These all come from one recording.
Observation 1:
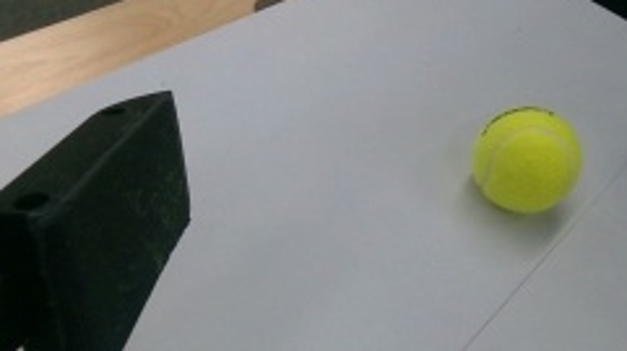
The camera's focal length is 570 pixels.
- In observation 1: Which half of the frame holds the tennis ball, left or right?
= right
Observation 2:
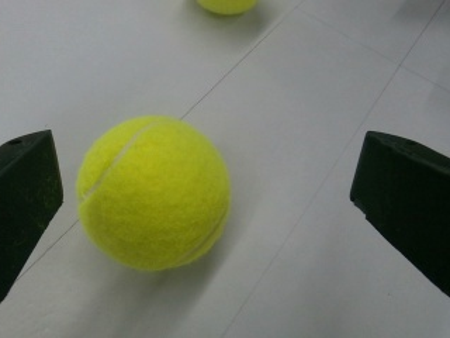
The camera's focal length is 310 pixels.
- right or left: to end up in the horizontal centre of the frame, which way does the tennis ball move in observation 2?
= right
